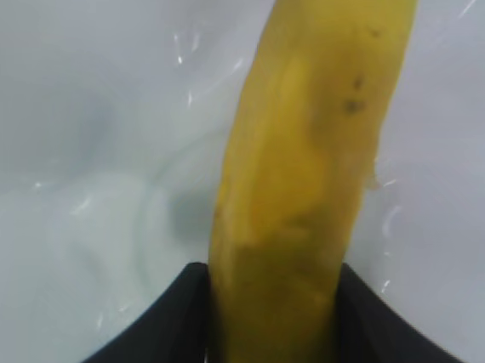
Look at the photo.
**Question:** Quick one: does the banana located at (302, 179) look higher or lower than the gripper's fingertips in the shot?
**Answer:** higher

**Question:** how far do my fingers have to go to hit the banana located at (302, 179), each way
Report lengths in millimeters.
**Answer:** right by 7 mm, then up by 41 mm, then back by 17 mm

